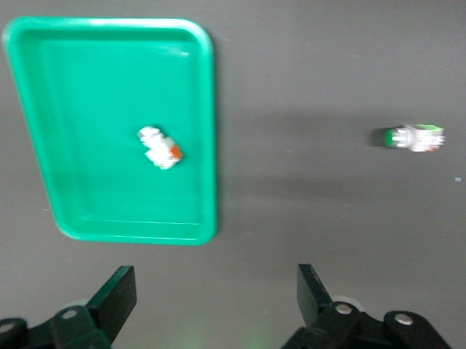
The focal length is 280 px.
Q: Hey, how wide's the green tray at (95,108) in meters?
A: 0.270 m
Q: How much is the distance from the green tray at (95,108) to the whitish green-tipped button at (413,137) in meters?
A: 0.448 m
